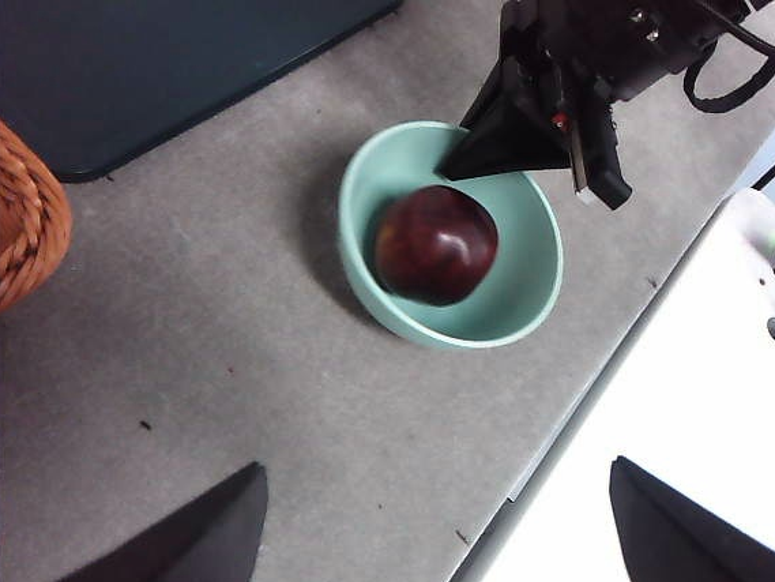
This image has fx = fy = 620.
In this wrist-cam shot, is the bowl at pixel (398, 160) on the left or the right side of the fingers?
Easy: left.
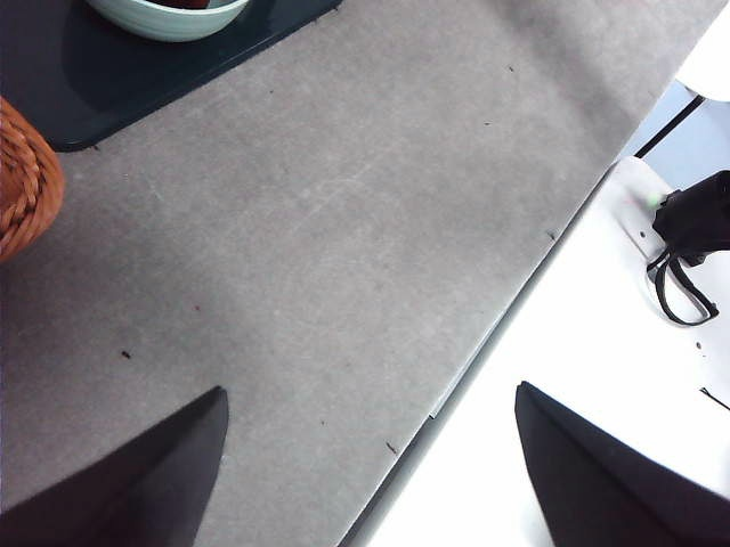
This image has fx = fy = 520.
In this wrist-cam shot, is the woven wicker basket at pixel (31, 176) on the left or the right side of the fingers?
Easy: left.
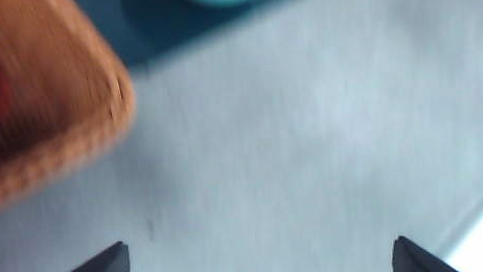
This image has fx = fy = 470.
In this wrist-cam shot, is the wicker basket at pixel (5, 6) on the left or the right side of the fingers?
Easy: left.
